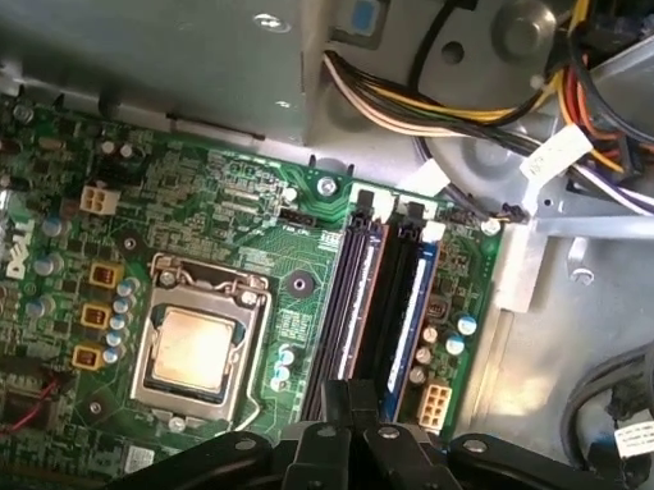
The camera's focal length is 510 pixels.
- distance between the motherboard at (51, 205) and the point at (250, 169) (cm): 8.7
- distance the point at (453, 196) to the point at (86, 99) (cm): 16.4
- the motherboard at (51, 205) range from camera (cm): 21.3
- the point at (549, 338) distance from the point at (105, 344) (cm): 20.4
